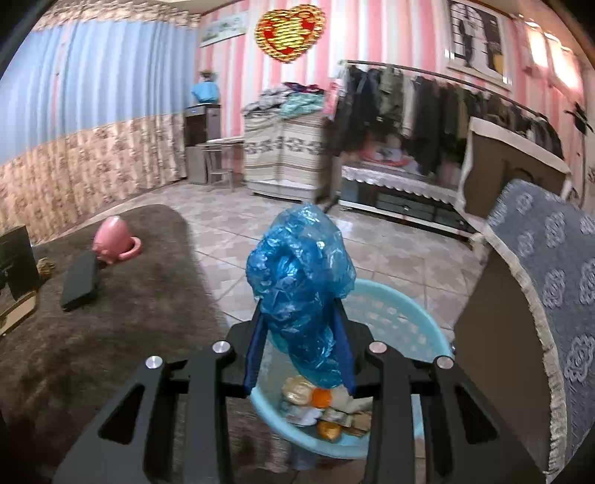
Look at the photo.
Between the surface at (371, 273) and the surface at (243, 289), the more distant from the lens is the surface at (371, 273).
The distance from the camera to the surface at (205, 371) is 61 mm.
The Euclidean distance from the surface at (277, 362) to the surface at (205, 371) measures 287 mm.
In this image, the depth of the surface at (277, 362) is roughly 313 mm.
The photo places the surface at (229, 286) at a depth of 1058 mm.
